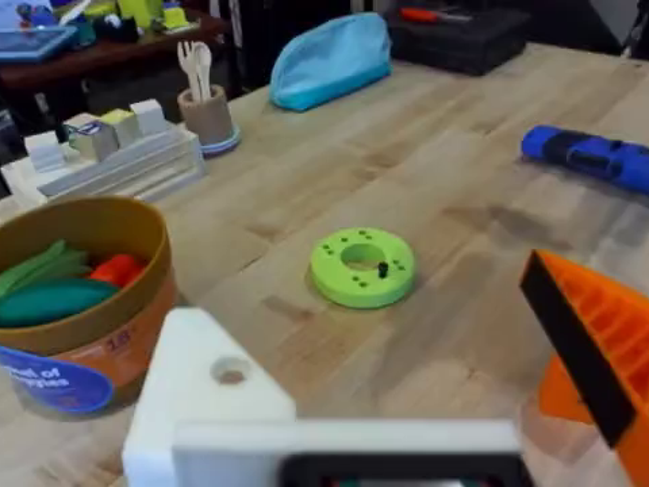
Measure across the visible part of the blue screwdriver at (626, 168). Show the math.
Real size ≈ 4.6 cm
Edges: (622, 188), (632, 142)
Apparent size = √((632 − 622)² + (188 − 142)²) = 47 px
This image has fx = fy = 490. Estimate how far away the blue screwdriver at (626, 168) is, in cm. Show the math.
Distance from the camera = focal length × real size ÷ apparent size = 490 × 4.6 ÷ 47 = 48.0 cm
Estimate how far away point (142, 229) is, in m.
0.376
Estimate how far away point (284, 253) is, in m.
0.462
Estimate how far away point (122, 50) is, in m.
1.395
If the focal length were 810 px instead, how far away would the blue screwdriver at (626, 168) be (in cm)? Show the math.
Distance from the camera = focal length × real size ÷ apparent size = 810 × 4.6 ÷ 47 = 79.3 cm
